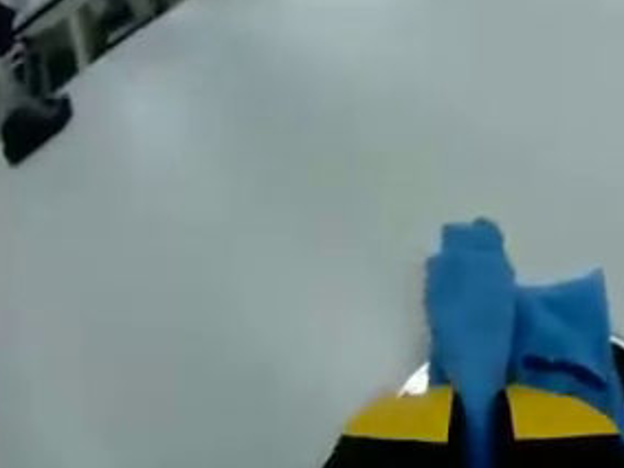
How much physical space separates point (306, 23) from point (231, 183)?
192 mm

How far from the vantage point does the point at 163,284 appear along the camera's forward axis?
22.4 centimetres

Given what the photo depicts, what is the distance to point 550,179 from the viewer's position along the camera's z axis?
178 millimetres

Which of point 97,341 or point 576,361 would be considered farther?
point 97,341

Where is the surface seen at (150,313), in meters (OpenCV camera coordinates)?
(-0.080, 0.039, 0.215)

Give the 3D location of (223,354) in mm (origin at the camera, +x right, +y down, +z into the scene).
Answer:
(-38, 49, 185)

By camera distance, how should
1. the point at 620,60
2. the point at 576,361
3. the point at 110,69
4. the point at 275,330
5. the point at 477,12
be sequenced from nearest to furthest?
the point at 576,361, the point at 275,330, the point at 620,60, the point at 477,12, the point at 110,69

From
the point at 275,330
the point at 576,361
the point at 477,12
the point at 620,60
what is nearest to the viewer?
the point at 576,361

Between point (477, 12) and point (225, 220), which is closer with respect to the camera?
point (225, 220)

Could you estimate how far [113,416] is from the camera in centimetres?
18.6

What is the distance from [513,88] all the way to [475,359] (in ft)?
0.579

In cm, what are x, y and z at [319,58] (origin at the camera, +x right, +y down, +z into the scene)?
(0.1, -12.3, 31.6)

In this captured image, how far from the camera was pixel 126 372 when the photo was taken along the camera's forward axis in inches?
7.80

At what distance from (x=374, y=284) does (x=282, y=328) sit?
0.041 meters

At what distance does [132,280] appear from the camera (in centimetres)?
23.5

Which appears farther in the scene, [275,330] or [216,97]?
[216,97]

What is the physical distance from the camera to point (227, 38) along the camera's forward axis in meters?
0.407

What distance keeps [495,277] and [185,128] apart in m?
0.259

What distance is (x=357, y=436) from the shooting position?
0.086 m

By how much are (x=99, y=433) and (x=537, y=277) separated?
198mm

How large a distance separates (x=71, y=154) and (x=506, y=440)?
0.399m

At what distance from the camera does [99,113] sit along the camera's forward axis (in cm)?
40.4

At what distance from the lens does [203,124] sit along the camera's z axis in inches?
12.25
